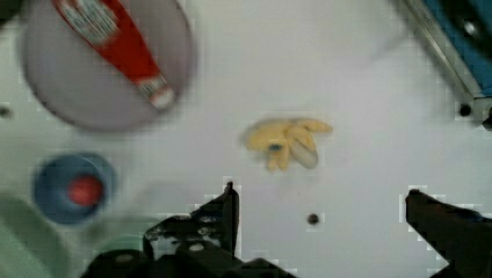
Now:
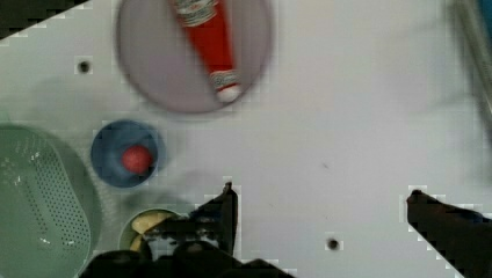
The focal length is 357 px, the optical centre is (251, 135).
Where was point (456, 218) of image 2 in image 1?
on the gripper
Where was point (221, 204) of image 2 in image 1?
on the gripper
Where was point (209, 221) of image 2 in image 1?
on the gripper
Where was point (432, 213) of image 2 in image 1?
on the gripper
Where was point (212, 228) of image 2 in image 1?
on the gripper
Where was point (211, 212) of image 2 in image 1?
on the gripper
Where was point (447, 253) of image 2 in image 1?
on the gripper
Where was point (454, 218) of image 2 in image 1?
on the gripper
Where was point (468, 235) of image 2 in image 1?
on the gripper
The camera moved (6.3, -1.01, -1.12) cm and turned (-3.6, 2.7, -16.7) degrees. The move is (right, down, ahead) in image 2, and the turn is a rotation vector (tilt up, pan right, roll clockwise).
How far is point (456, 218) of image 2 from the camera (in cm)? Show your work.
Same point in image 1: it moves with the camera, so can't triangulate
Depth by eye ≈ 13.4 cm
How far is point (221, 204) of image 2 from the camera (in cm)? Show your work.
Same point in image 1: it moves with the camera, so can't triangulate
Depth by eye ≈ 13.5 cm
